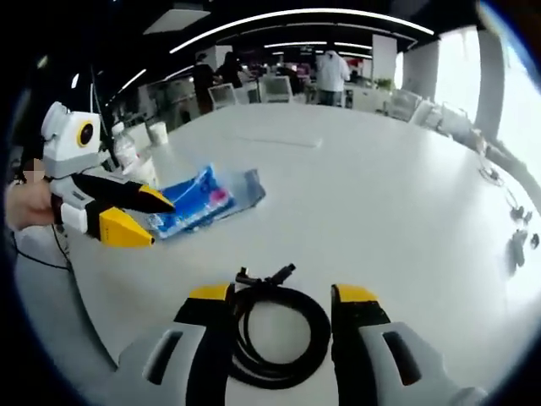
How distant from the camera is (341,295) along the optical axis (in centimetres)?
7.8

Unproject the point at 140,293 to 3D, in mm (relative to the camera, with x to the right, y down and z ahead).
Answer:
(-185, 117, 163)

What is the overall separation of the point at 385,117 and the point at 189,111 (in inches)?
180.82

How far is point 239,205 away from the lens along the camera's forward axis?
0.262m

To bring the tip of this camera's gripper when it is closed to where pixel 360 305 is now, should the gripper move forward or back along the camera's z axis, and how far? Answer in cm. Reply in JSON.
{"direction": "back", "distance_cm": 5.8}

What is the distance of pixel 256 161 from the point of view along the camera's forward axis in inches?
15.10

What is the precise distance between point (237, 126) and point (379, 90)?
9.435 feet

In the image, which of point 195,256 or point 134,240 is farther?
point 195,256

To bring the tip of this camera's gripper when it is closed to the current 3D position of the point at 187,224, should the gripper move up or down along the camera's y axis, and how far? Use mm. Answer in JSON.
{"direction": "up", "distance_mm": 29}

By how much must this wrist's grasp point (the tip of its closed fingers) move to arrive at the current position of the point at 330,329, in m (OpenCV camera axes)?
(0.034, 0.055, 0.001)

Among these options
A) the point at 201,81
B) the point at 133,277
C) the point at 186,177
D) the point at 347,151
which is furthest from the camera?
the point at 201,81

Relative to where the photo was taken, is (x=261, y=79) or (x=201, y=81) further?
(x=261, y=79)

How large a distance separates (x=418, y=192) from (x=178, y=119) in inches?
203.24

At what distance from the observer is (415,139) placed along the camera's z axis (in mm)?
503

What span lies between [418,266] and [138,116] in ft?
18.728

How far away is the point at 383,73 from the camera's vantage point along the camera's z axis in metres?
3.368

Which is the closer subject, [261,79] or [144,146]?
[144,146]

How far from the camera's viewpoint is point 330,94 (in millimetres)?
2205

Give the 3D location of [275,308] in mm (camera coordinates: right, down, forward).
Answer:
(-5, 103, 161)

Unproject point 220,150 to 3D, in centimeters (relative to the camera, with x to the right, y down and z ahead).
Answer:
(-16.1, -15.1, 45.2)

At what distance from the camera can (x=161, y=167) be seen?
424 mm

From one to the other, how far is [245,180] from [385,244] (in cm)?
24.7

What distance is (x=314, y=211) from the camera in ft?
0.852

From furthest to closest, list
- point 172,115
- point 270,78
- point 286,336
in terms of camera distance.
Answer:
1. point 172,115
2. point 270,78
3. point 286,336

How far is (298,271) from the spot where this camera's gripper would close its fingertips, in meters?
0.068

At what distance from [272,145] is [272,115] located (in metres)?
0.346

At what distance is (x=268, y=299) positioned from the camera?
16.8 cm
